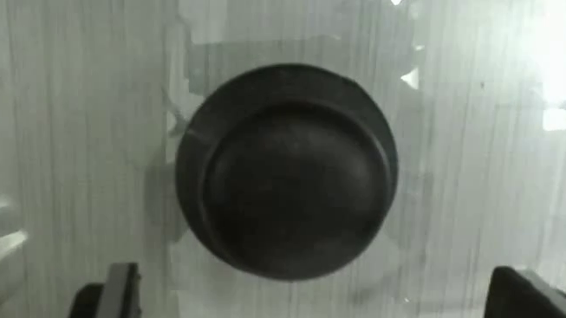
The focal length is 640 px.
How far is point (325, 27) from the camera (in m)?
0.190
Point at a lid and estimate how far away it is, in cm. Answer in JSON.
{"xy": [325, 104], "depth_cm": 15.1}
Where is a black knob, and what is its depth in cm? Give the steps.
Pixel: (287, 152)
Opposite edges: (186, 131), (386, 211)
Apparent size = √((386 − 186)² + (211 − 131)²) = 215 px
True size ≈ 5.5 cm
Depth = focal length × true size ÷ apparent size = 640 × 5.5 ÷ 215 = 16.4 cm
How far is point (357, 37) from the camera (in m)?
0.190
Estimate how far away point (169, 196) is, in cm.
20.8
